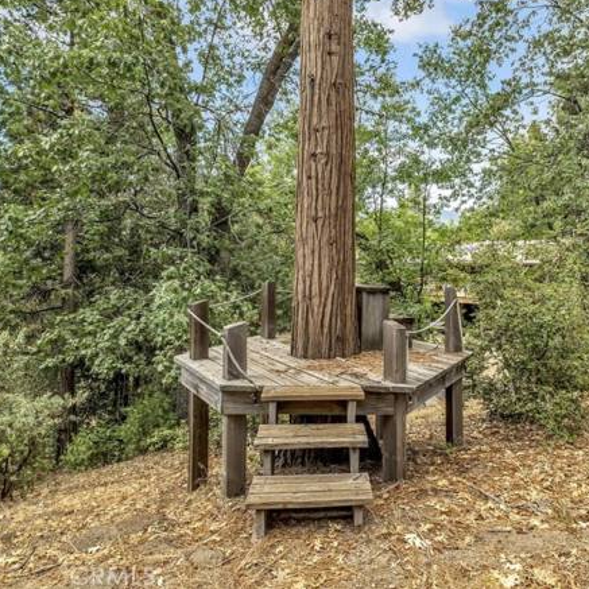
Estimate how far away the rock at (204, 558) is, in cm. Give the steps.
Opposite edges: (188, 557), (224, 557)
Real size ≈ 20.0 cm
Apparent size = 224 − 188 = 36 px
Focal length ≈ 480 px
Distance = focal length × real size / apparent size = 480 × 20.0 / 36 = 266.7 cm
